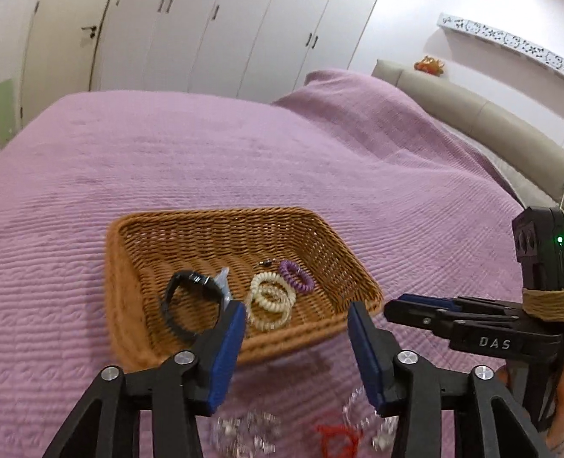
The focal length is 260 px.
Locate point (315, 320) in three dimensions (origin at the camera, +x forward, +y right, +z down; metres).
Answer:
(0.299, 0.039, 0.109)

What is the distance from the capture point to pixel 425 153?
100.6 centimetres

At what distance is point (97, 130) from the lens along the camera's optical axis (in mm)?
556

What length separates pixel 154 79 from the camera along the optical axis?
1.550m

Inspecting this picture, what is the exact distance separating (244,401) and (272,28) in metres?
2.249

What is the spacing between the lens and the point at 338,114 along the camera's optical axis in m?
1.217

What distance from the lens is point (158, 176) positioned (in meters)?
0.460

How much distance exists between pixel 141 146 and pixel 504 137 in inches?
61.78

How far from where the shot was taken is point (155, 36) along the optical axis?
132.2cm

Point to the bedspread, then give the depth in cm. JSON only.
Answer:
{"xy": [262, 152], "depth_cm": 72.8}

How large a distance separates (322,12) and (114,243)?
2.377 meters

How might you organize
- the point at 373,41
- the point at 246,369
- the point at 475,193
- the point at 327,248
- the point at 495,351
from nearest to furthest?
the point at 495,351, the point at 246,369, the point at 327,248, the point at 475,193, the point at 373,41

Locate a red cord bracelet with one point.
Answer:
[338,446]

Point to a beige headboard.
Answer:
(518, 139)

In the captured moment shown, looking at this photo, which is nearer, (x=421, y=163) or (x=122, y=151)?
(x=122, y=151)

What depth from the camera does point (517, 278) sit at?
1.512ft

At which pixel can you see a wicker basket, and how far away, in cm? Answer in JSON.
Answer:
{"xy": [236, 216], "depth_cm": 33.2}

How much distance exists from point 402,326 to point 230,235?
27.9 cm

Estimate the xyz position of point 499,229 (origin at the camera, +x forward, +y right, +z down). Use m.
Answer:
(0.569, 0.623, -0.005)

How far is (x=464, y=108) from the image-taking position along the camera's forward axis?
112.4 cm

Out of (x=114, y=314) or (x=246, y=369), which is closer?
(x=114, y=314)
